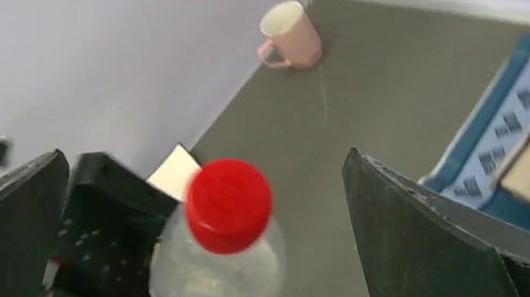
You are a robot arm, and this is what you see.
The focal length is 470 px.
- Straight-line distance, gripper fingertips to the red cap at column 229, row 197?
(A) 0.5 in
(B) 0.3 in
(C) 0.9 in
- C
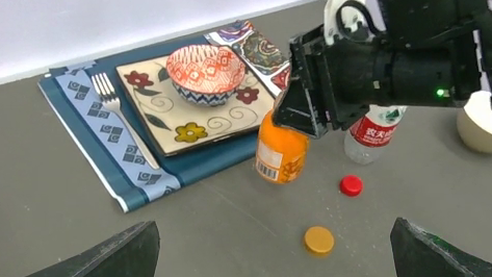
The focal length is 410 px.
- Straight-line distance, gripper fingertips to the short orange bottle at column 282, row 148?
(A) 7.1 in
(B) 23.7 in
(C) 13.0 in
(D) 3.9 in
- C
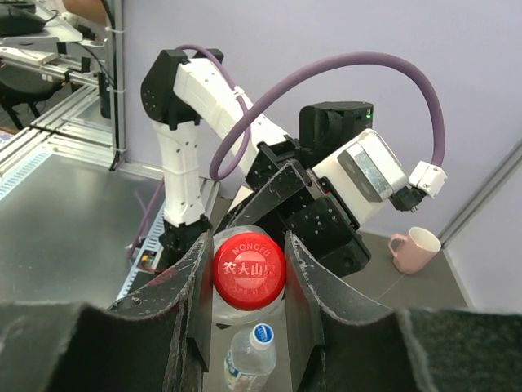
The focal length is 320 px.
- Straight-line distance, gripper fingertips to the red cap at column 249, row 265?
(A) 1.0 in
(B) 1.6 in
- A
